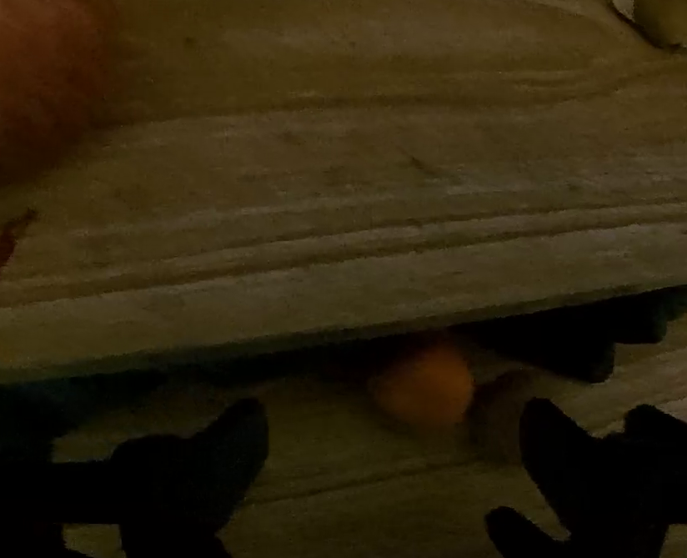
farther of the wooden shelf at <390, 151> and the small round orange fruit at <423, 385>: The small round orange fruit
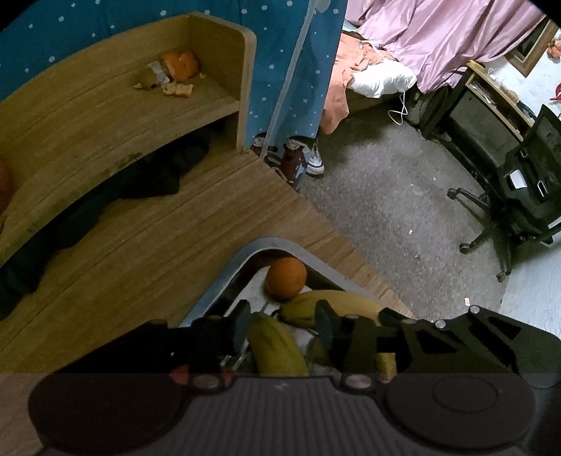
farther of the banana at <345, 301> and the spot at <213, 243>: The spot at <213, 243>
